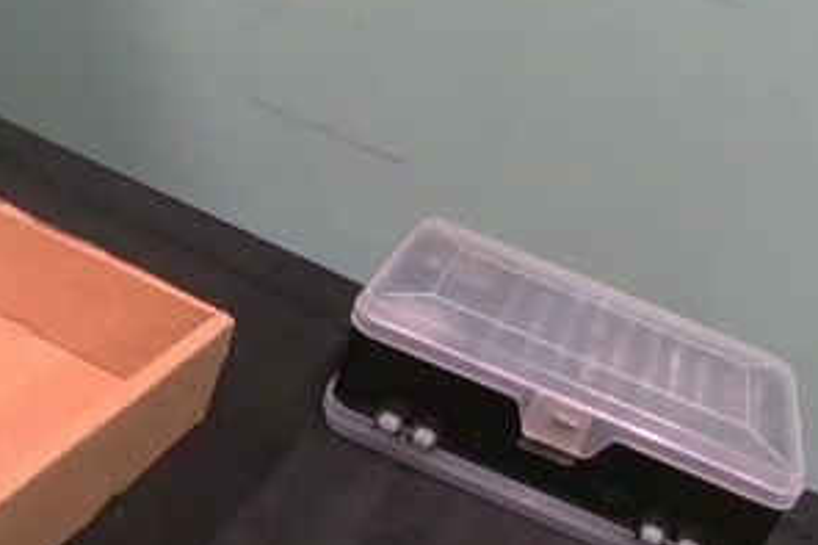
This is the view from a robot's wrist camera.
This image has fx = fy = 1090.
* **length of the box at (545, 391):** 15.5 cm
